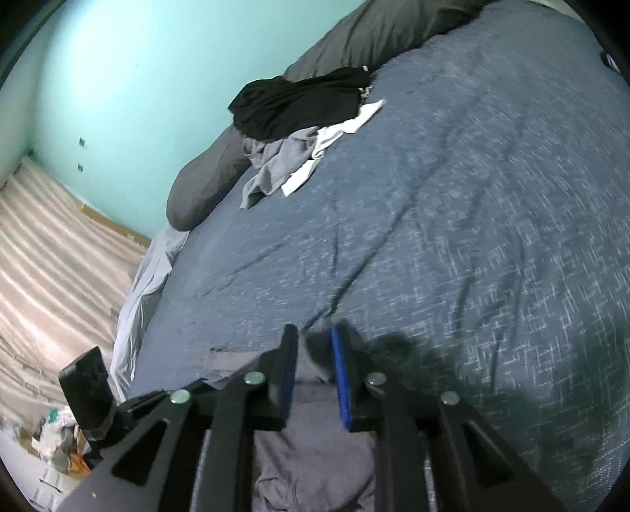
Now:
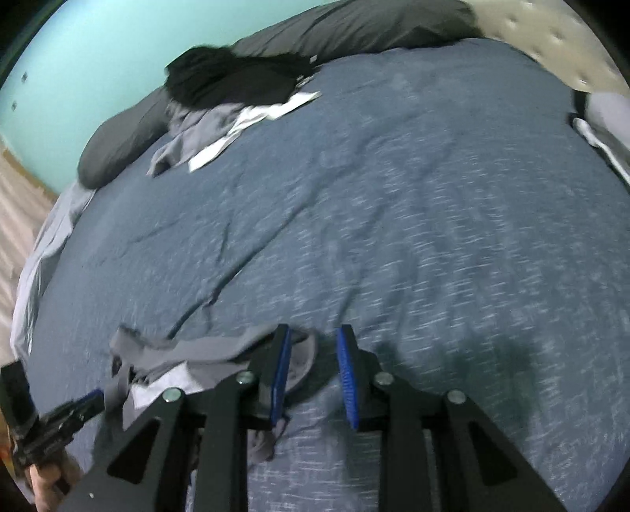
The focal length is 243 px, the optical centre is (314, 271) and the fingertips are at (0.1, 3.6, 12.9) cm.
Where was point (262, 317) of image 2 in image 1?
[384, 319]
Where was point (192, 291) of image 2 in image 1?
[310, 305]
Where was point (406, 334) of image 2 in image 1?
[522, 315]
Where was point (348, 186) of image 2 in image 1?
[442, 181]
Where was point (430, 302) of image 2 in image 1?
[539, 280]
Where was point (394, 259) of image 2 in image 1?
[500, 242]
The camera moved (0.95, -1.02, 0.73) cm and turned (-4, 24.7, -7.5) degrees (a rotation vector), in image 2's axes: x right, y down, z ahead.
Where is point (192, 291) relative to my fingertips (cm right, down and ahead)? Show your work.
Match in image 1: (310, 305)
Lens distortion: small
Without the rotation = (310, 305) rotated by (4, -24.7, 7.5) degrees = (194, 282)
Disparity in y = 282 - 291 = -9 px, too small to triangulate
Depth ≈ 23.6 cm
Right of the camera ≈ -12.9 cm
Down from the camera ≈ 2.2 cm
From the fingertips = (right, down, depth) - fingertips = (-12.9, 2.2, 23.6) - (0.1, 3.6, 12.9) = (-13.0, -1.4, 10.7) cm
Between the fingers? no
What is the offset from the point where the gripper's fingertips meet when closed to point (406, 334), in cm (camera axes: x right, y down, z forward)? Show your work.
Match in image 1: (522, 315)
Lens distortion: too large to triangulate
Depth ≈ 15.7 cm
Right of the camera ≈ 6.5 cm
Down from the camera ≈ 4.4 cm
From the fingertips = (right, down, depth) - fingertips = (6.5, 4.4, 15.7) - (0.1, 3.6, 12.9) = (6.4, 0.8, 2.8) cm
Between the fingers? no
